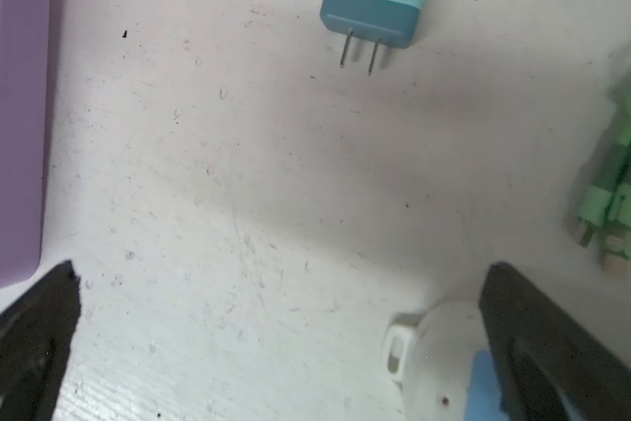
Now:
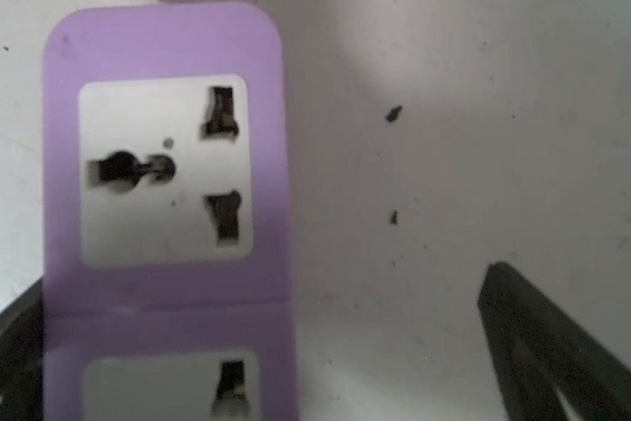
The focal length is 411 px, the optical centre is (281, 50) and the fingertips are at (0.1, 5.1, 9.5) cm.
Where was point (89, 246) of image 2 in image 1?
out of view
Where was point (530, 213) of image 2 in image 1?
[197, 19]
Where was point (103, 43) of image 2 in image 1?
out of view
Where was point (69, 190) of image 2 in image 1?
out of view
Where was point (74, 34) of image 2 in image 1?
out of view
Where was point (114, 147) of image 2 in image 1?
out of view
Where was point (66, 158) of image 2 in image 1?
out of view
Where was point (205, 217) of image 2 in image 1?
out of view
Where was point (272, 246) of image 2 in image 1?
out of view
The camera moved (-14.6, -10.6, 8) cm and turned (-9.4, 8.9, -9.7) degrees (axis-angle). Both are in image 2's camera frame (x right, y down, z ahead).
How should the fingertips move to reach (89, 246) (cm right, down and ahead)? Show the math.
Same point in image 1: out of view, so can't triangulate
Depth: about 8.0 cm
Right of the camera: about -3.8 cm
Down from the camera: about 3.6 cm
Offset = (right, down, depth) - fingertips = (-3.8, 3.6, 8.0) - (0.1, 5.1, 9.5) = (-3.9, -1.5, -1.5) cm
Between the fingers? no
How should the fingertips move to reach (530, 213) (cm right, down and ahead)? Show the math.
Same point in image 1: (197, 19)
Lens distortion: small
Corrected for the turn = (197, 19) rotated by (9.4, -8.9, 9.7) degrees = (137, -74)
Parallax in x = 137 - 530 = -393 px
Pixels from centre = 137 - 281 = -144 px
Depth = (focal length * move right - pixels from centre * move ahead) / parallax = (411 * (-14.6) - (-144) * 8) / (-393) = (-6000.6 - (-1152)) / (-393) = -4848.6 / (-393) = 12.3 cm
Right of the camera: about 7.5 cm
Down from the camera: about 4.6 cm
Offset = (right, down, depth) - fingertips = (7.5, 4.6, 12.3) - (0.1, 5.1, 9.5) = (7.4, -0.5, 2.8) cm
Between the fingers? no
